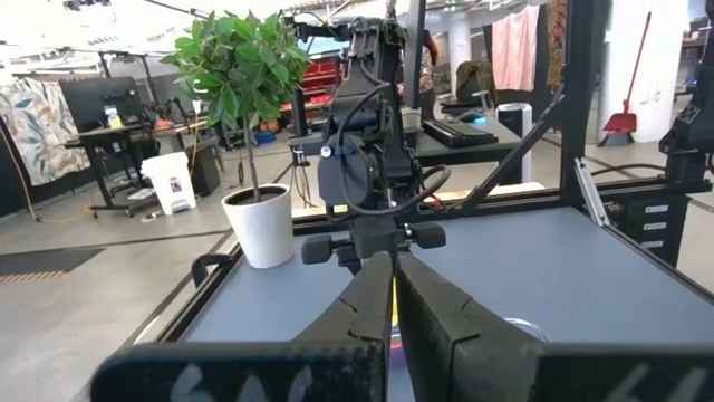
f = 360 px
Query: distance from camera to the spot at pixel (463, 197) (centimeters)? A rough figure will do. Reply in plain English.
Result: The spot at pixel (463, 197) has a depth from the camera of 88 centimeters.
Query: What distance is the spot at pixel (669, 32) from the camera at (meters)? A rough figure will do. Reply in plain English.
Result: In this image, the depth of the spot at pixel (669, 32) is roughly 3.38 meters.
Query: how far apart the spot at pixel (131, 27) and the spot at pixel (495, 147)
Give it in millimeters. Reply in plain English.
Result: The distance from the spot at pixel (131, 27) to the spot at pixel (495, 147) is 5180 millimeters.
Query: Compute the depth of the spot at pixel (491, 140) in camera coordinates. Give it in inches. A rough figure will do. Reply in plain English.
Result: Looking through the camera, the spot at pixel (491, 140) is about 45 inches away.
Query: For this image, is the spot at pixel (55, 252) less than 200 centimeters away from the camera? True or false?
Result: false
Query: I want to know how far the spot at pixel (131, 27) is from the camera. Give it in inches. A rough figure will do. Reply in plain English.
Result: The spot at pixel (131, 27) has a depth from the camera of 178 inches.
